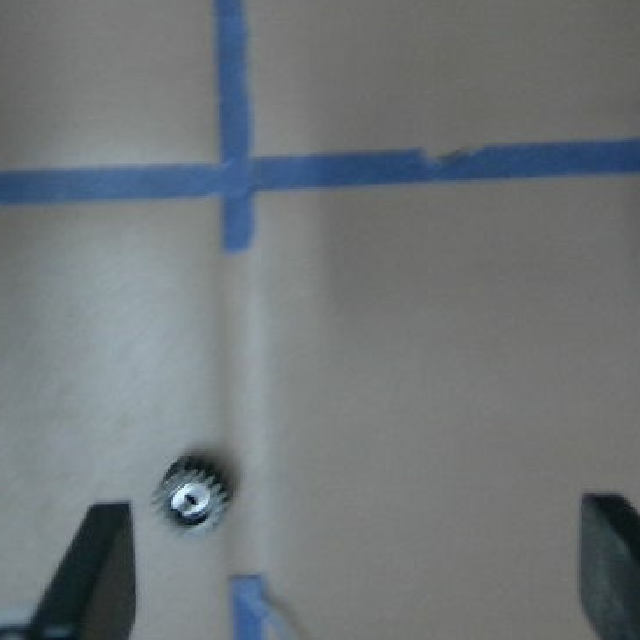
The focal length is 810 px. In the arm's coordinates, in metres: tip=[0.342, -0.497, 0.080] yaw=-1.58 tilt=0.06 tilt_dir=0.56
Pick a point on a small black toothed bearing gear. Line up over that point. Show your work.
Small black toothed bearing gear: at (193, 493)
Spot straight below the gripper: (342, 404)
Gap right in the image ≈ -0.047 m
Gap up in the image ≈ -0.028 m
Image right, in the arm's axes = (cos(yaw), sin(yaw)) = (cos(-1.58), sin(-1.58)) = (-0.009, -1.000)
Image up, in the arm's axes = (-sin(yaw), cos(yaw)) = (1.000, -0.009)
Move = gap right × image right + gap up × image up = -0.047 × (-0.009, -1.000) + (-0.028) × (1.000, -0.009) = (-0.028, 0.047) m
Goal = tip + move = (0.342, -0.497) + (-0.028, 0.047) = (0.314, -0.450) m
Distance to move = √((-0.028)² + 0.047²) = 0.055 m
Lined up to begin with (within 0.02 m)? 0.055 ≥ 0.02, so no
